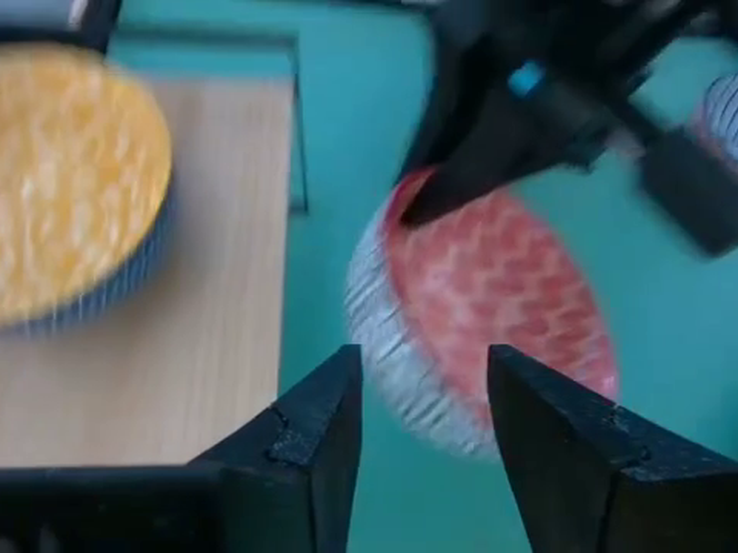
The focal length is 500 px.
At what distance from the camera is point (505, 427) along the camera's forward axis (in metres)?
0.09

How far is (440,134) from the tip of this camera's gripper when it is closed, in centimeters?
12.3

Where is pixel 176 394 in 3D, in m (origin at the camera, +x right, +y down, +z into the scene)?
(-0.088, 0.054, 0.228)

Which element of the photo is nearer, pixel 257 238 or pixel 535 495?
pixel 535 495

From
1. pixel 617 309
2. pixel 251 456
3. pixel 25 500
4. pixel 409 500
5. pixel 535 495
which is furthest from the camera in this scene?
pixel 617 309

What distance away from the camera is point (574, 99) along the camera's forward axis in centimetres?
17.0

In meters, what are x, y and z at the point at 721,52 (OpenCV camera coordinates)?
(0.416, -0.264, 0.573)

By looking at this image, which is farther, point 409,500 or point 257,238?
point 409,500

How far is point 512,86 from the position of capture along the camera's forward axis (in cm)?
18.3

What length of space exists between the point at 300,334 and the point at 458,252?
0.660 ft

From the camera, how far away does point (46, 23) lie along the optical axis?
0.49 m

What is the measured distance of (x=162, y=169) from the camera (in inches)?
9.12

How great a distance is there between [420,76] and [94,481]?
53.9cm

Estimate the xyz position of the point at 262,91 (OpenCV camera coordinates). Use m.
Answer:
(-0.064, -0.111, 0.299)

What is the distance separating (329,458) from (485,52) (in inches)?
6.54

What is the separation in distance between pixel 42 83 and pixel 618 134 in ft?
0.88

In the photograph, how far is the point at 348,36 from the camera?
1.757ft

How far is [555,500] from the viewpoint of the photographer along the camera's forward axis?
0.242ft

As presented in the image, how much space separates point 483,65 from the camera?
0.615 feet

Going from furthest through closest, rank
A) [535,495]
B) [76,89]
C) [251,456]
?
[76,89] → [535,495] → [251,456]

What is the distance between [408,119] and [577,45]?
0.34 metres

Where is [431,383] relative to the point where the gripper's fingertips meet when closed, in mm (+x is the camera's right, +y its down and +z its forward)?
(11, 20, 79)

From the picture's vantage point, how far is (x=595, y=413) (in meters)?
0.07

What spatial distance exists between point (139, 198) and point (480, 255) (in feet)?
0.53

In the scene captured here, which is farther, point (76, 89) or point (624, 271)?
point (624, 271)

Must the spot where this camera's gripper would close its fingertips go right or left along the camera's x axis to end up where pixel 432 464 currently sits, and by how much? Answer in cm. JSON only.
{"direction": "right", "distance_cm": 3.5}

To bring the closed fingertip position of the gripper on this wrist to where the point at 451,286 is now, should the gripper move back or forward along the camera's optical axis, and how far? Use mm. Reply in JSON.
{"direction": "forward", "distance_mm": 119}
